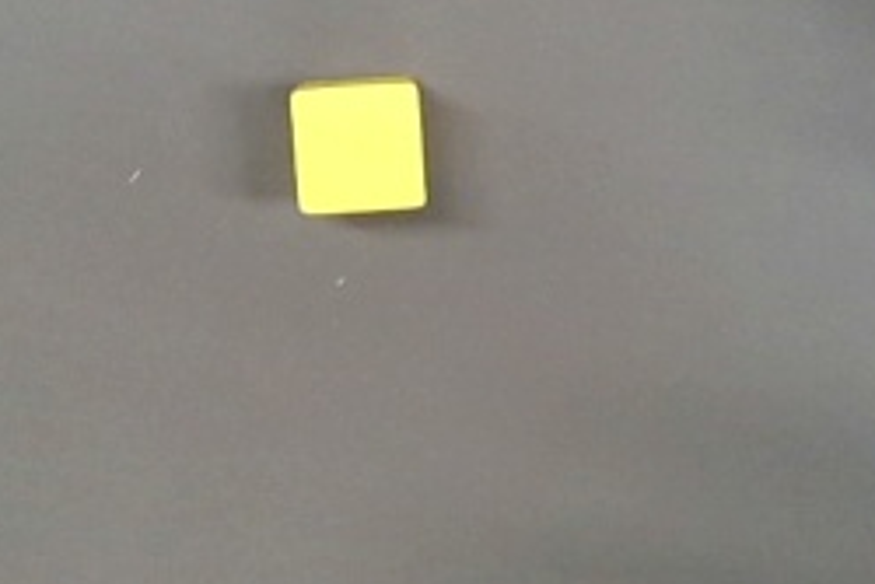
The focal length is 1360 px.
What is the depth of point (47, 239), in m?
0.58
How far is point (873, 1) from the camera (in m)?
0.56
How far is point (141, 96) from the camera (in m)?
0.57
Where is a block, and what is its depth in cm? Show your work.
Pixel: (355, 148)
Endpoints: (355, 77), (364, 216)
Apparent size = sqrt((364 - 355)^2 + (216 - 77)^2) = 139 px
True size: about 5.5 cm
Depth = focal length * true size / apparent size = 1360 * 5.5 / 139 = 53.8 cm
